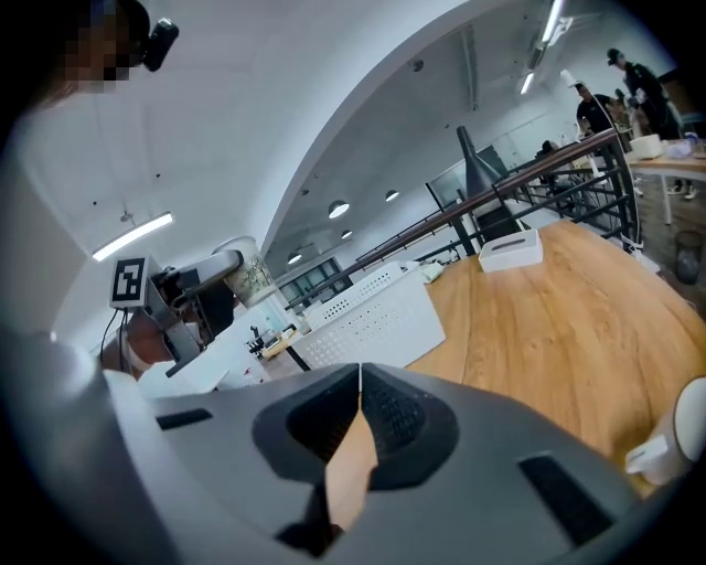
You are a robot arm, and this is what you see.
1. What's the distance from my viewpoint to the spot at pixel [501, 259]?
Around 1.5 feet.
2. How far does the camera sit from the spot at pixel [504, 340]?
I'd say 0.9 feet.
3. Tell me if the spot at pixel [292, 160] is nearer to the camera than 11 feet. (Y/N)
Y
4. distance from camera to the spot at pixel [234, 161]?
Looks like 6.3 feet.
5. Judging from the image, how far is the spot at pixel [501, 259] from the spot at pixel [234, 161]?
About 11.3 feet.
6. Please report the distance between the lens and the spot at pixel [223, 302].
I'd estimate 0.7 feet.
